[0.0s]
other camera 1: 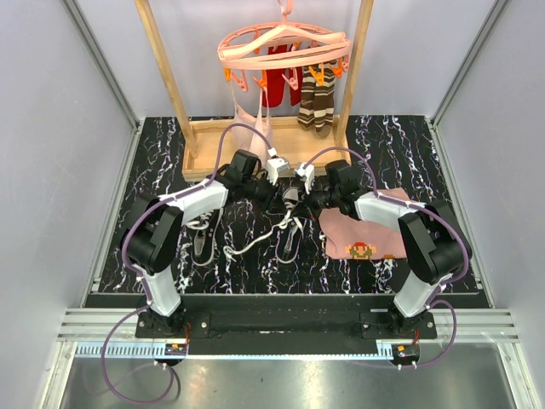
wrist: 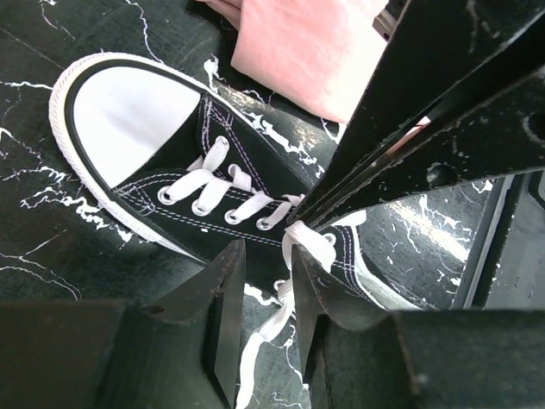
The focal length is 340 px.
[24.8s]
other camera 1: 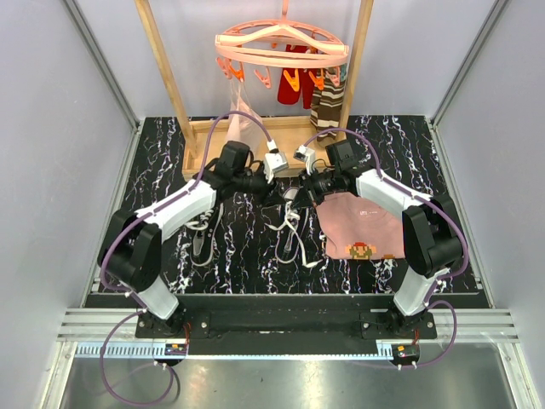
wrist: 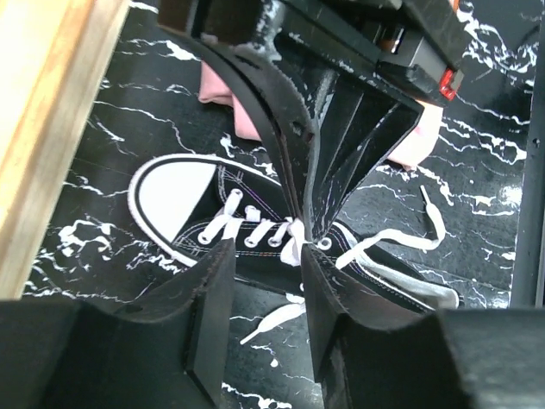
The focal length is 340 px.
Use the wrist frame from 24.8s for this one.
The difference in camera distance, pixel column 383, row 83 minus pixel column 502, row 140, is -8.7 in.
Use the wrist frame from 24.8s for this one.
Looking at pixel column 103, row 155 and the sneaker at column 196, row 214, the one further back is pixel column 103, row 155.
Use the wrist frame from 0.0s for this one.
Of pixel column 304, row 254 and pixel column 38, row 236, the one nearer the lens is pixel column 304, row 254.
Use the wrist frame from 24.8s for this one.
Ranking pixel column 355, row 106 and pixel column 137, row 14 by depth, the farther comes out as pixel column 137, row 14.
